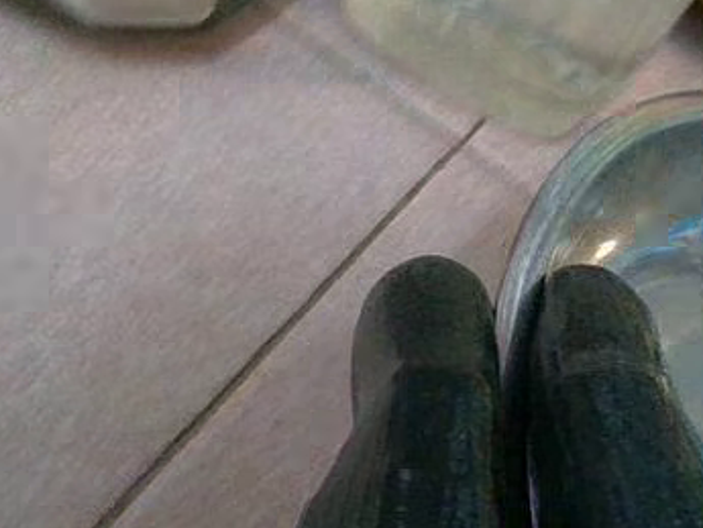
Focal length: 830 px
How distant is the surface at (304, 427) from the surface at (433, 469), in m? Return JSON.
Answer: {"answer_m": 0.082}
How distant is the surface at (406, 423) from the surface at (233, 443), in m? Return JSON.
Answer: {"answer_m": 0.077}
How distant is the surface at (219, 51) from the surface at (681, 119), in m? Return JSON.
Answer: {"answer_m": 0.104}
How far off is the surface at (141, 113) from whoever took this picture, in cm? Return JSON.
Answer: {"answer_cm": 17.5}
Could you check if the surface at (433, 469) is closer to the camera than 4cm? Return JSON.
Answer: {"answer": false}
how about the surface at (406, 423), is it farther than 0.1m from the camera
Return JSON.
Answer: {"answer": false}
